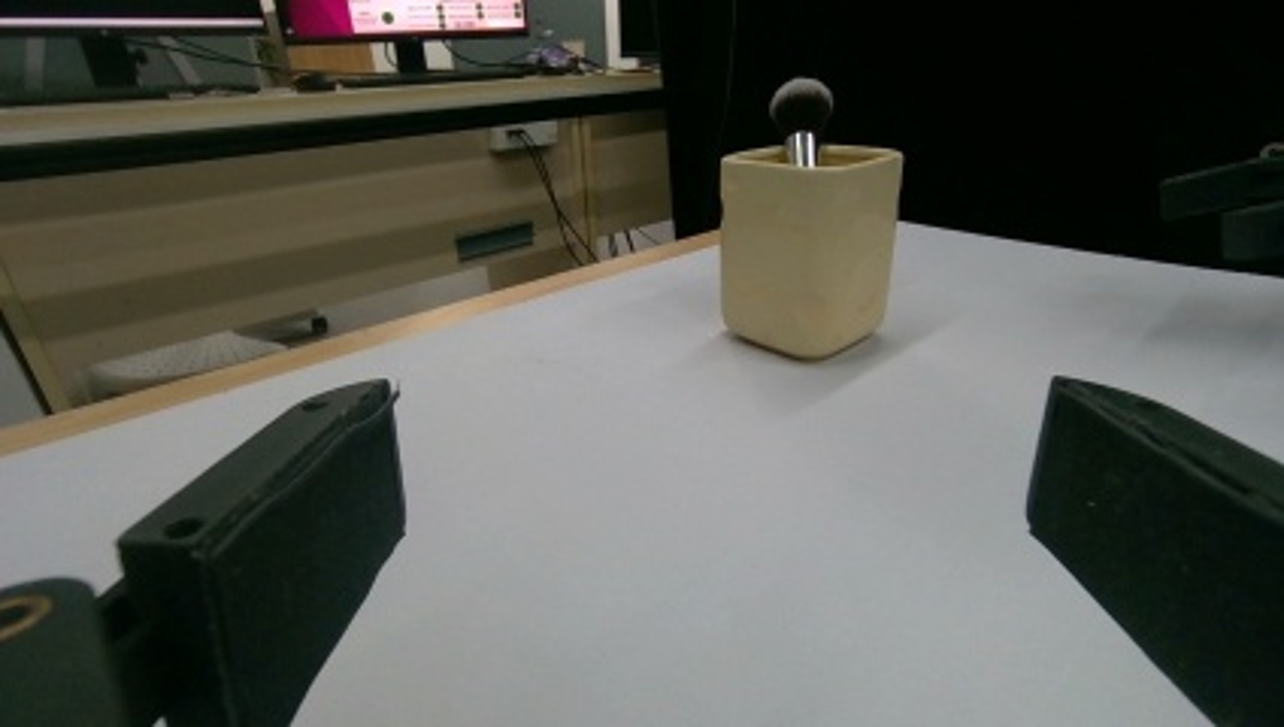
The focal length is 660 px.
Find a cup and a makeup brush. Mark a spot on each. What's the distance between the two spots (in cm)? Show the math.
Cup: at (810, 219), depth: about 33.5 cm
Makeup brush: at (804, 98), depth: about 37.0 cm
Difference in the image plane: about 7.6 cm
Depth difference = 37.0 - 33.5 = 3.5 cm
Straight-line distance = sqrt(difference in the image plane^2 + depth difference^2) = sqrt(7.6^2 + 3.5^2) = 8.4 cm
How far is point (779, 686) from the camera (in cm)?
18.3
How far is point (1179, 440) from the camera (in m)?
0.07
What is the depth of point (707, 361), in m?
0.38
